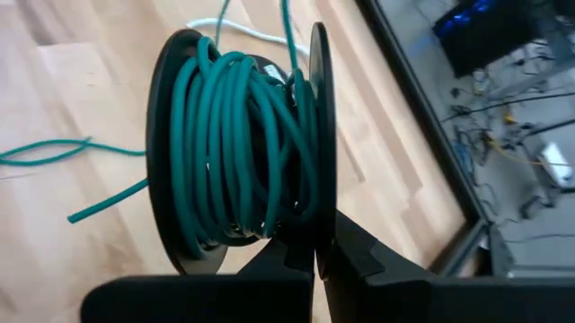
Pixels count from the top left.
The arm brings its fingertips to the small black spool located at 178,49 by translating the gripper 4.4cm left, 5.7cm up and 0.1cm back.
